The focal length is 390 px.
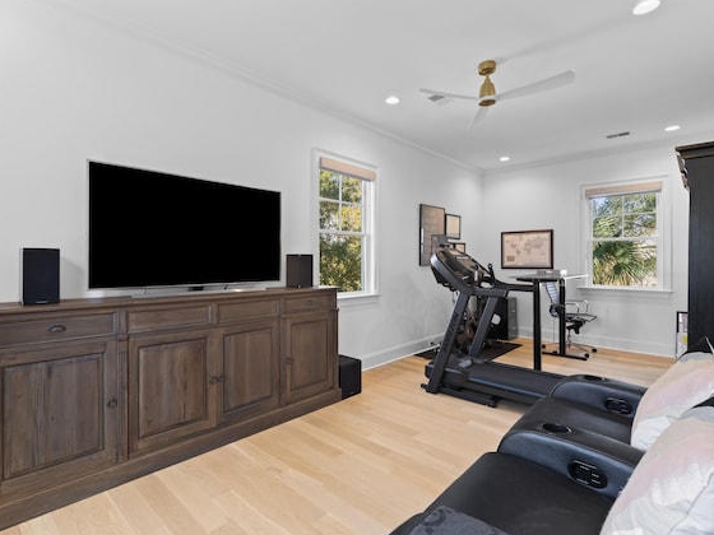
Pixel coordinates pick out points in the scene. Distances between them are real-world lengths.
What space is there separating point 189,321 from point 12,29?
74.3 inches

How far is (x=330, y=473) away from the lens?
228 cm

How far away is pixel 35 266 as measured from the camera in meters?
1.99

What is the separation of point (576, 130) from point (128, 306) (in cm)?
488

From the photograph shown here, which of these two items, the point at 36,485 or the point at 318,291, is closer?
the point at 36,485

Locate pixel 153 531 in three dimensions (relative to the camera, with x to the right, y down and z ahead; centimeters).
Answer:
(-94, 122, 178)

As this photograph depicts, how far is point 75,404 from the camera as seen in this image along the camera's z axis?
199 centimetres

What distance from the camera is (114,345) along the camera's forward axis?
2.12 m

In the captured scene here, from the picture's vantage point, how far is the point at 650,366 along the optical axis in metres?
4.53

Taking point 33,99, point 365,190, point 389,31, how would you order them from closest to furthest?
1. point 33,99
2. point 389,31
3. point 365,190

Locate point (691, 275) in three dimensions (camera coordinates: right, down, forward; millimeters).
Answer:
(1708, 42, 2017)

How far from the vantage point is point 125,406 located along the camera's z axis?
215cm

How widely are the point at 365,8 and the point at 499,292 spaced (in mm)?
2504

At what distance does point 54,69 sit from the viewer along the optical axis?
2271 mm

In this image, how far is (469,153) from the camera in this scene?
18.2 feet

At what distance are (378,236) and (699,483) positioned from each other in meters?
3.91

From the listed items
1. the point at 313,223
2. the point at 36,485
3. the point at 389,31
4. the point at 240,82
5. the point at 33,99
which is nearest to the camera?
the point at 36,485

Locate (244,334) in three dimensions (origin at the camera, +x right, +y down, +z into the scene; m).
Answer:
(-0.78, 0.46, 2.70)

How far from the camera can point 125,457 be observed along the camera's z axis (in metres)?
2.16

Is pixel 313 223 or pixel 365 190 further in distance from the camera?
pixel 365 190

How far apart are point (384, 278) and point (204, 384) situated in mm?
2592

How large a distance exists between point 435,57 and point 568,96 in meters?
1.52

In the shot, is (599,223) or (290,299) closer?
(290,299)
